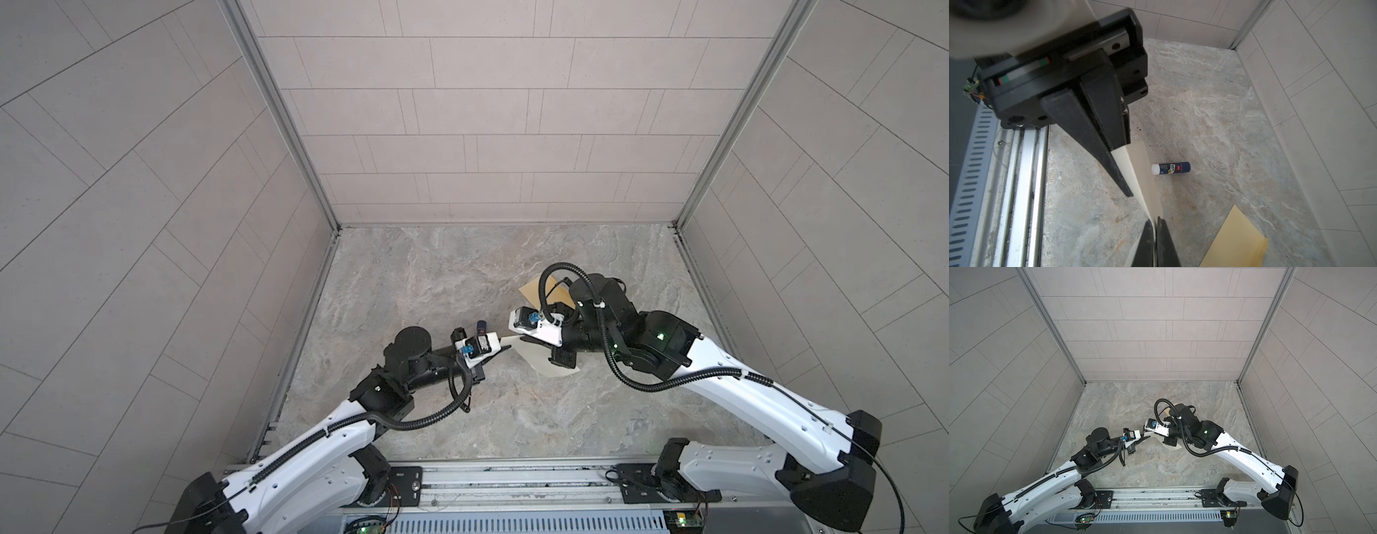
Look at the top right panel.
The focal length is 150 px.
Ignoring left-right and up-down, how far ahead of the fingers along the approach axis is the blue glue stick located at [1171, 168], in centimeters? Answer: about 24.1 centimeters
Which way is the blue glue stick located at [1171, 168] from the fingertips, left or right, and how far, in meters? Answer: right by 0.042 meters
